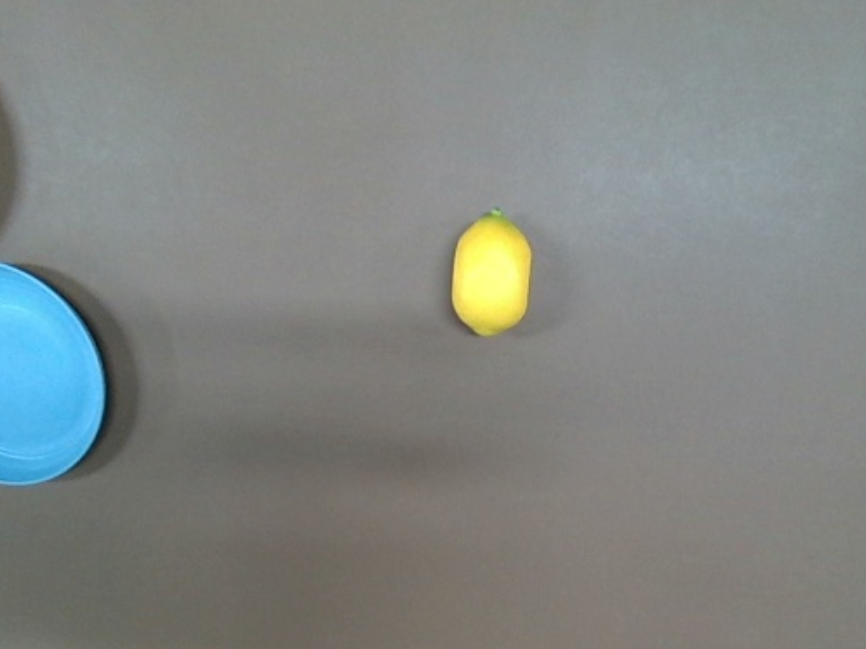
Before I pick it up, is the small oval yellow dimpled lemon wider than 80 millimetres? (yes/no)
no
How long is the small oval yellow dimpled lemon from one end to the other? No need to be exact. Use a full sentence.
Taking its longest dimension, the small oval yellow dimpled lemon measures about 90 millimetres.
